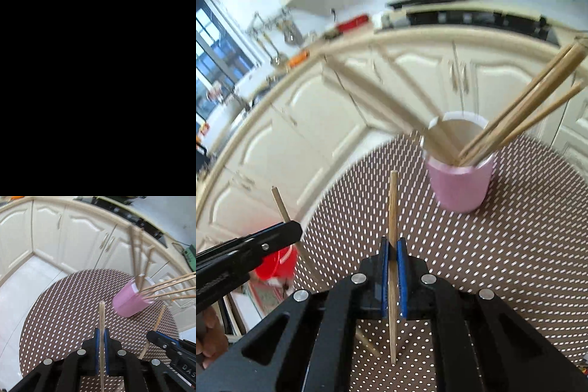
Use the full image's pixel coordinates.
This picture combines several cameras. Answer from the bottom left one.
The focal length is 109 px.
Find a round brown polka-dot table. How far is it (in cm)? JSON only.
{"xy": [58, 322], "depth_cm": 24.1}
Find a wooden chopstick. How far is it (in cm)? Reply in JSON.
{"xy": [101, 318], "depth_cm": 11.9}
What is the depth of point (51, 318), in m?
0.237
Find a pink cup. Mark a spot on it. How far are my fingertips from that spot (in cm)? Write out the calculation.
Where the fingertips would meet: at (101, 332), depth ≈ 13.1 cm
Pink cup: at (128, 302), depth ≈ 25.5 cm
Forward = object depth - fingertip depth = 25.5 - 13.1 = 12.4 cm
Right of the fingertips ≈ 6.4 cm
Down from the fingertips ≈ -3.9 cm
Distance = √(forward² + right² + down²) = √(12.4² + 6.4² + (-3.9)²) = 14.5 cm
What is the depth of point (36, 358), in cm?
18.7
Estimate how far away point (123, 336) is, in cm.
28.4
